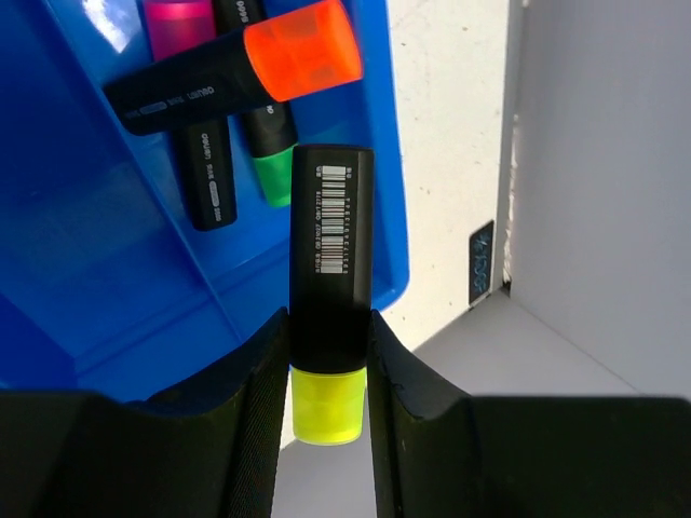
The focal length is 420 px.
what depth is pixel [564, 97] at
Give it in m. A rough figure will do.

0.33 m.

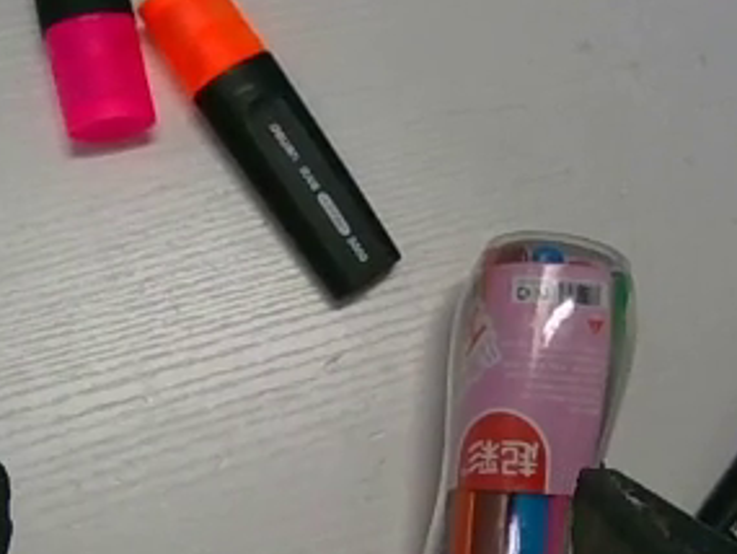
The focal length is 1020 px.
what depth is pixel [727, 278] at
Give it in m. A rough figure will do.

0.33 m.

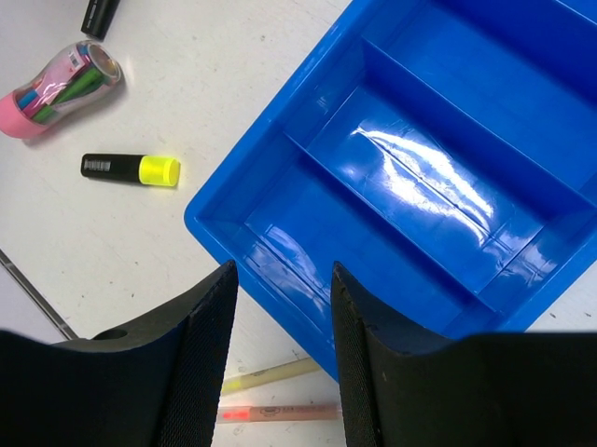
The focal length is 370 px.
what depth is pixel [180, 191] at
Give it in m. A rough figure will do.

0.34 m.

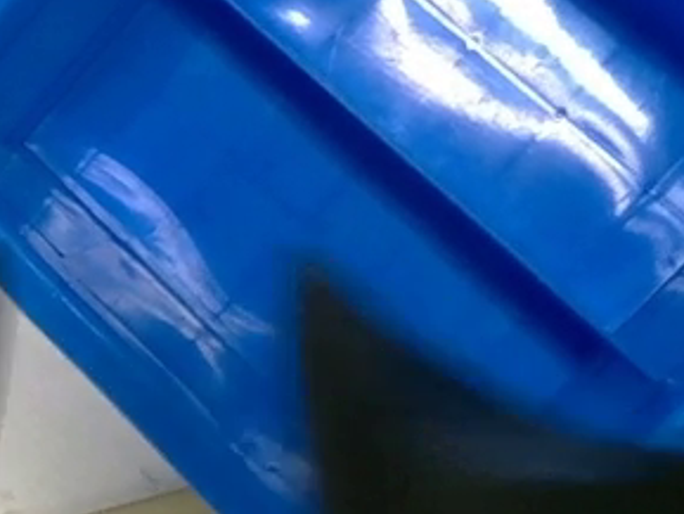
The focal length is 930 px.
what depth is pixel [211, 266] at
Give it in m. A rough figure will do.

0.30 m.

